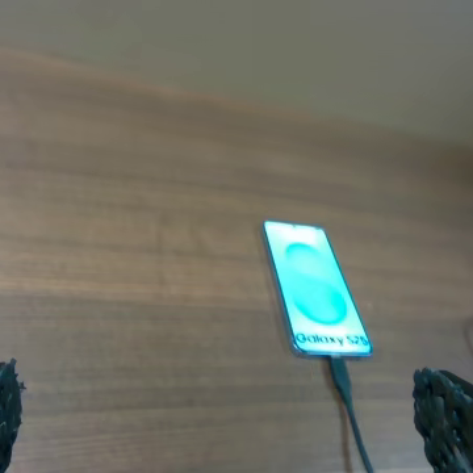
The gripper's remaining advance to be level with the phone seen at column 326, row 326 is 21.2cm.
The left-right offset of the phone with respect to the end effector is 8.2cm right.
